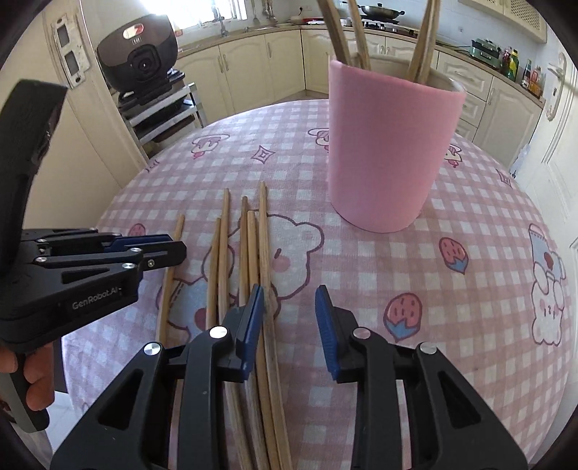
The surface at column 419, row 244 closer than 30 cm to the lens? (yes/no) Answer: yes
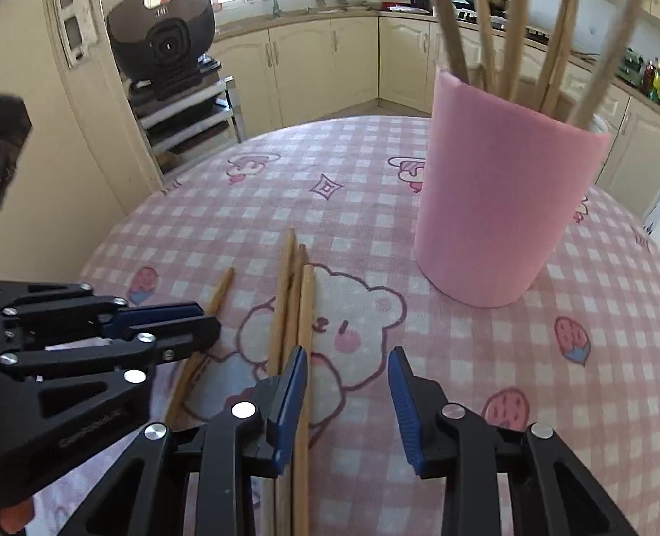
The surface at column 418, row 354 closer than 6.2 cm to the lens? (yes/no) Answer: no
